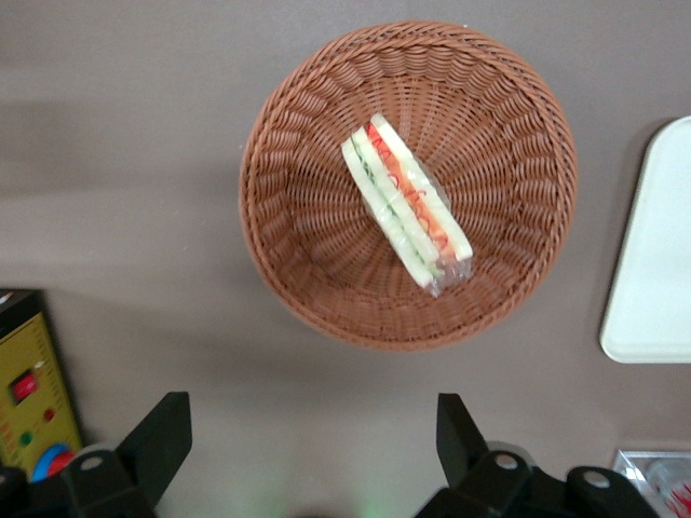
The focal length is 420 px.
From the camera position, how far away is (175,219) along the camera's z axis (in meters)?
0.432

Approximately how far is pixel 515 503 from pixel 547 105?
32.0 cm

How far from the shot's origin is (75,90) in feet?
1.268

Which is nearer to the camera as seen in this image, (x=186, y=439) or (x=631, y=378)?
(x=186, y=439)

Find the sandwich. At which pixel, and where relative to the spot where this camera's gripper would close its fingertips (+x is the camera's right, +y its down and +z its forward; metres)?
(406,203), offset (0.057, -0.100, 0.164)

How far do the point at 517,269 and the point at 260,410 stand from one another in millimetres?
350

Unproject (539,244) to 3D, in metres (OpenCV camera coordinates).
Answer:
(0.175, -0.019, 0.382)

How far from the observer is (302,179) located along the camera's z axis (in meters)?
0.402

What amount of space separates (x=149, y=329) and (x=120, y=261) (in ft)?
0.284

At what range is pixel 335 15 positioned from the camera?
0.359 metres

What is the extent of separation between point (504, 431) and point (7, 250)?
24.26 inches

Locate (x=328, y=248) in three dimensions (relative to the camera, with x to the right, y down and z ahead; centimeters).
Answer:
(-2.0, -1.6, 42.8)

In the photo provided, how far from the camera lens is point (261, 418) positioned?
0.531 m

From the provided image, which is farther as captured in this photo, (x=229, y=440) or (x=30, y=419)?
(x=229, y=440)

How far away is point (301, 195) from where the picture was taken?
0.407 metres

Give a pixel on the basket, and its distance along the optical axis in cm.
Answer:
(281,216), 40.7 cm

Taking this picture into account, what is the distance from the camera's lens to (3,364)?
41.0cm

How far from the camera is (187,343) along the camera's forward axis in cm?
49.1

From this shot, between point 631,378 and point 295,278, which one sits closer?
point 295,278
